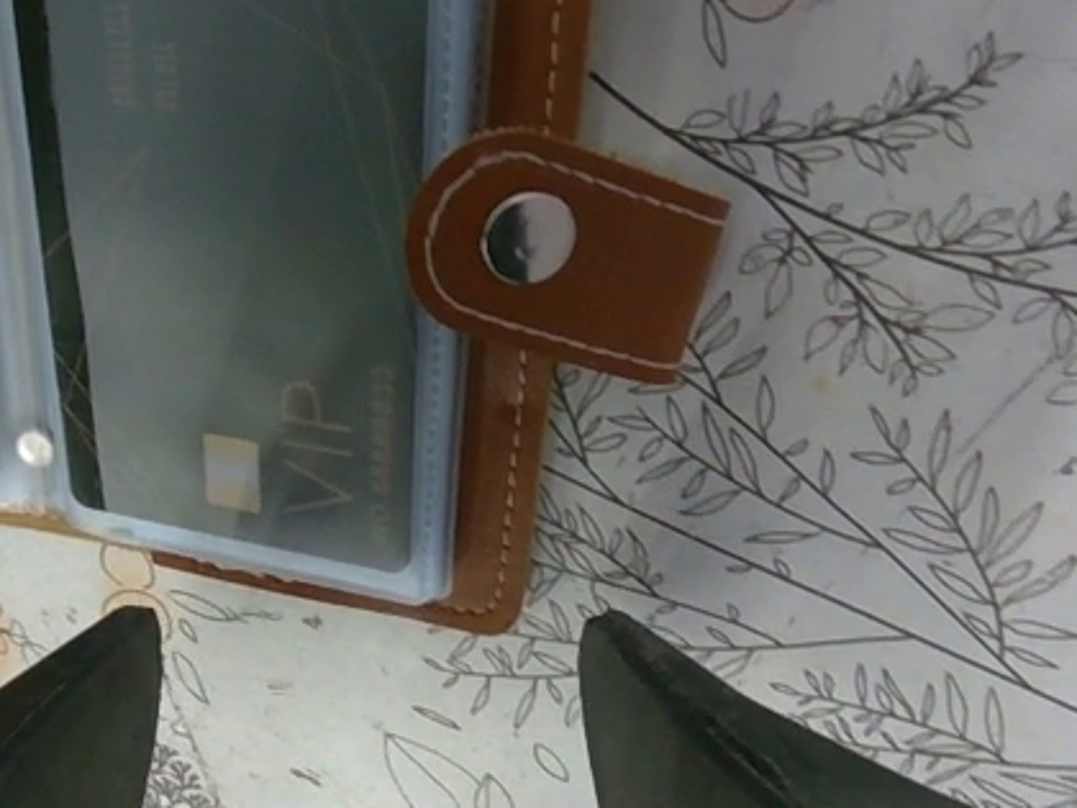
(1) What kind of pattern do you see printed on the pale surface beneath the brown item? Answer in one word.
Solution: Leafy
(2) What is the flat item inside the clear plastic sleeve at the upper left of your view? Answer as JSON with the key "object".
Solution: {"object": "card"}
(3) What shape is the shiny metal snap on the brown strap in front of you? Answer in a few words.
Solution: Round, like a disc
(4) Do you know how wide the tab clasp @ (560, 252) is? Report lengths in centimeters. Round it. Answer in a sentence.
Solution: The physical width of the tab clasp @ (560, 252) comes out to 2 centimeters.
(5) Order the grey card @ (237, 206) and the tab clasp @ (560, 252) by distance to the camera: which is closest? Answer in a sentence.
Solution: Between the grey card @ (237, 206) and the tab clasp @ (560, 252), the one closer to the camera is the tab clasp.
